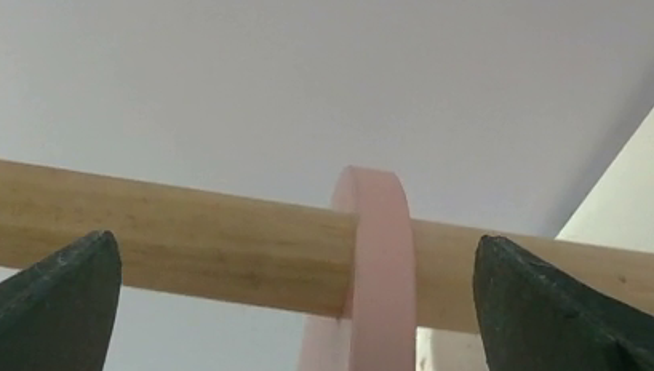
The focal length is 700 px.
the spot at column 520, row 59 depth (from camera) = 42 cm
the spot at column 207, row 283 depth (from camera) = 17 cm
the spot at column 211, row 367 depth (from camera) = 79 cm
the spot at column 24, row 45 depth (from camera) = 42 cm
